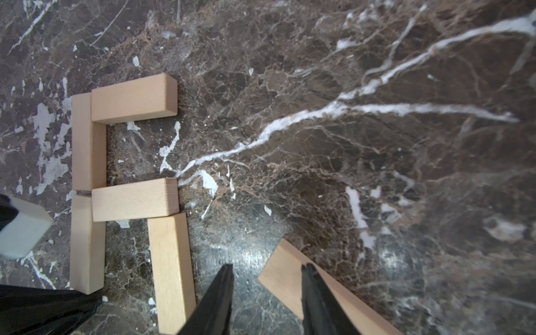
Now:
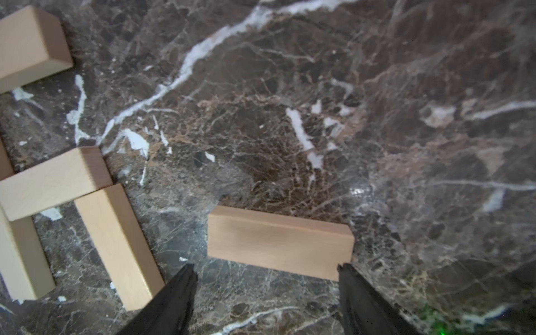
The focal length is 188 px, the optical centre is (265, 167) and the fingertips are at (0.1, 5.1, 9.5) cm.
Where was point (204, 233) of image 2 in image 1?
[245, 279]
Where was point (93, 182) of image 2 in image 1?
[168, 208]
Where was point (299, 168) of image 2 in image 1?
[349, 243]
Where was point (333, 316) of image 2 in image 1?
out of view
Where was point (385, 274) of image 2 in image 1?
out of view
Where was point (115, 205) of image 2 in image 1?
[178, 232]
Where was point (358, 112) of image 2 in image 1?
[417, 206]
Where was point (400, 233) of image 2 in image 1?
out of view
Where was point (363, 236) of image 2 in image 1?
[409, 332]
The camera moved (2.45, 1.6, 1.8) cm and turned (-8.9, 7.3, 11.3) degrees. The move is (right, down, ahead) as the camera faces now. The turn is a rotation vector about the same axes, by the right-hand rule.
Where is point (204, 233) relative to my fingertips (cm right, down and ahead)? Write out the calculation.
Match in image 1: (245, 279)
Lens distortion: small
With the camera's turn undone = (245, 279) rotated by (8.9, -7.3, -11.3) degrees = (241, 248)
Parallax in x = 241 - 204 = 37 px
Pixels from centre = 241 - 265 = -24 px
Depth = (focal length × move right - pixels from centre × move ahead) / parallax = (188 × 2.45 - (-24) × 1.8) / 37 = (460.6 - (-43.2)) / 37 = 503.8 / 37 = 13.6 cm
Right of the camera ≈ -4.5 cm
Down from the camera ≈ 4.5 cm
Offset = (right, down, depth) - fingertips = (-4.5, 4.5, 13.6) - (0.1, 5.1, 9.5) = (-4.6, -0.6, 4.1) cm
Between the fingers? no
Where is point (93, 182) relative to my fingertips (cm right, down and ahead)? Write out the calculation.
Match in image 1: (168, 208)
Lens distortion: small
With the camera's turn undone = (168, 208) rotated by (8.9, -7.3, -11.3) degrees = (147, 201)
Parallax in x = 147 - 93 = 54 px
Pixels from centre = 147 - 265 = -118 px
Depth = (focal length × move right - pixels from centre × move ahead) / parallax = (188 × 2.45 - (-118) × 1.8) / 54 = (460.6 - (-212.4)) / 54 = 673 / 54 = 12.5 cm
Right of the camera = (x - centre x) × depth / focal length = (93 - 265) × 12.5 / 188 = -11.4 cm
Down from the camera = (y - centre y) × depth / focal length = (182 - 167) × 12.5 / 188 = 1.0 cm
Offset = (right, down, depth) - fingertips = (-11.4, 1.0, 12.5) - (0.1, 5.1, 9.5) = (-11.5, -4.1, 3.0) cm
Between the fingers? no
